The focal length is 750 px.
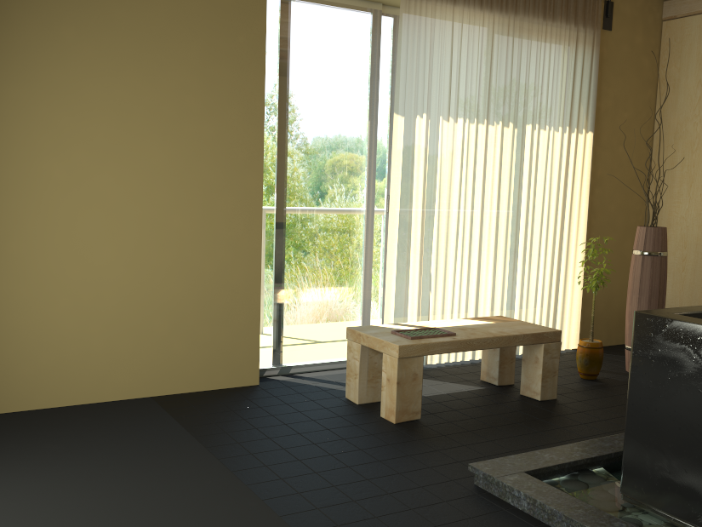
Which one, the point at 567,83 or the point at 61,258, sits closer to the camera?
the point at 61,258

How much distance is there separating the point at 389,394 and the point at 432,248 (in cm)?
139

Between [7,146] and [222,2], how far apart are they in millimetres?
1348

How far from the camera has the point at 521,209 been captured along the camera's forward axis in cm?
525

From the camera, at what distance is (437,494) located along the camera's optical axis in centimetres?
291

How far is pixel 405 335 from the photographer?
3.91 metres

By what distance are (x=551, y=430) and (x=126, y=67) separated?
111 inches

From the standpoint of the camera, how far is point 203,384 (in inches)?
167

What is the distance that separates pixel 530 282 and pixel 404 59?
1820 millimetres

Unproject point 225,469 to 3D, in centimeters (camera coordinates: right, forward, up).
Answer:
(-52, 309, -85)

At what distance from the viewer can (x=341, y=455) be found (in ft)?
10.8

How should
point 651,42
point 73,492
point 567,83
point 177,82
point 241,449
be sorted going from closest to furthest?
point 73,492, point 241,449, point 177,82, point 567,83, point 651,42

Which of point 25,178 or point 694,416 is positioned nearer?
point 694,416

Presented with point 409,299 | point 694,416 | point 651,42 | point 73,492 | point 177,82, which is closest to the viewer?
point 694,416

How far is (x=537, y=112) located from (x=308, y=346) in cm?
226

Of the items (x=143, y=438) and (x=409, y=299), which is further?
(x=409, y=299)

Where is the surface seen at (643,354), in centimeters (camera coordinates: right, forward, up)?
(107, 276, -33)

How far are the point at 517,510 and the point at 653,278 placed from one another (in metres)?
2.62

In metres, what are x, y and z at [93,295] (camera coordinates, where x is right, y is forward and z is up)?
(-1.33, 3.88, -0.17)

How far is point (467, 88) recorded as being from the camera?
192 inches

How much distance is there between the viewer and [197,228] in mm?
4119

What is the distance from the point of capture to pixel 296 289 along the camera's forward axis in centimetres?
466

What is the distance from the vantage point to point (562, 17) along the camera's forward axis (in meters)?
5.24
